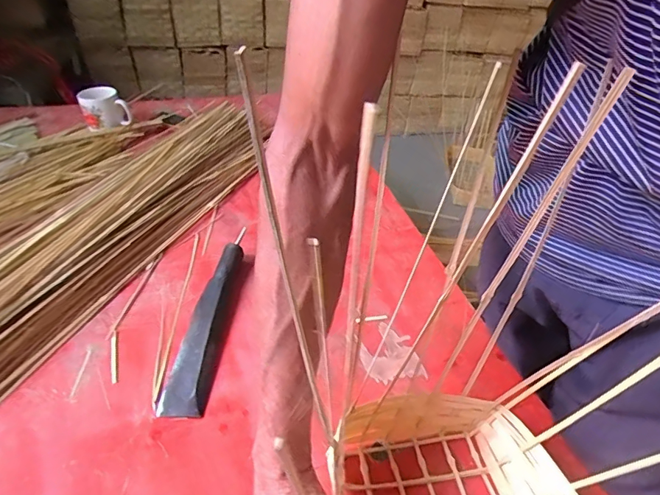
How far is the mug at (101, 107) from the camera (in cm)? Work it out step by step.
Endpoints: (79, 107), (129, 107)
Real size ≈ 10.9 cm
Apparent size = 129 - 79 = 50 px
Focal length ≈ 440 px
Distance = focal length * real size / apparent size = 440 * 10.9 / 50 = 95.9 cm
